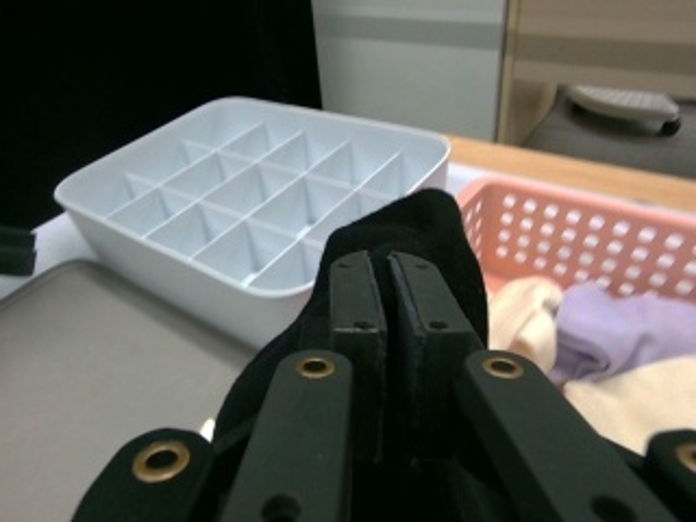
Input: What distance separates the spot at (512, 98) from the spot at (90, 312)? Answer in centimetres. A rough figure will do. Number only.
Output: 146
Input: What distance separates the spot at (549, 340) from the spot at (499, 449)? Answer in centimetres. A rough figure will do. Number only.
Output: 23
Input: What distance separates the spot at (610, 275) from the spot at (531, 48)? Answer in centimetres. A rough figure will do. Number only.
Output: 127
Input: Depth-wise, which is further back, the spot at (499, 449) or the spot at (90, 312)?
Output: spot at (90, 312)
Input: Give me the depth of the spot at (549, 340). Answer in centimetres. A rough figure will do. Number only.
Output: 27
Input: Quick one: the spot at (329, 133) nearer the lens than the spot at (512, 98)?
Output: Yes
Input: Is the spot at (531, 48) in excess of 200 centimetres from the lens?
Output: No
